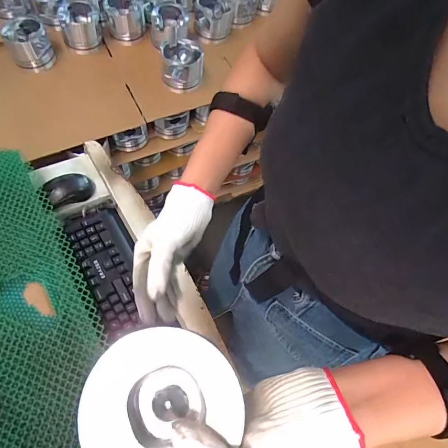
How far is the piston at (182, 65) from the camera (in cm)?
96.8
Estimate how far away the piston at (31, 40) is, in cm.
95.4
